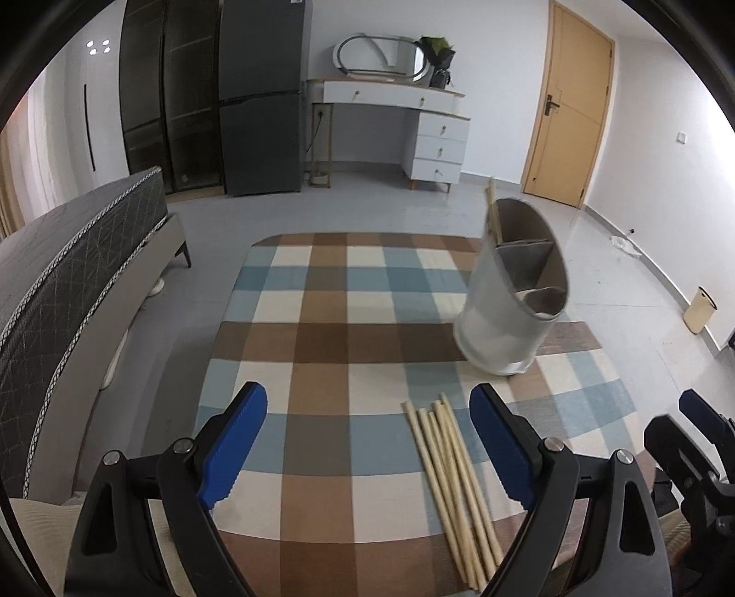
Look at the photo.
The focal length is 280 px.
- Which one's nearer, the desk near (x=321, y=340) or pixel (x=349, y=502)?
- Pixel (x=349, y=502) is the nearer one.
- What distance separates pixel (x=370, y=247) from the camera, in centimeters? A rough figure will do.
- The depth is 49 cm.
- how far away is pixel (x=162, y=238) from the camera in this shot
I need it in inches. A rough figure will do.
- Roughly 29 in.
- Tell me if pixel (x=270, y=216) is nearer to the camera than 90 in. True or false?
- True
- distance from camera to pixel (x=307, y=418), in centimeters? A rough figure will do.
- It's roughly 26 cm from the lens.
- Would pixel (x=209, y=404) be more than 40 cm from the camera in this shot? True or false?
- False
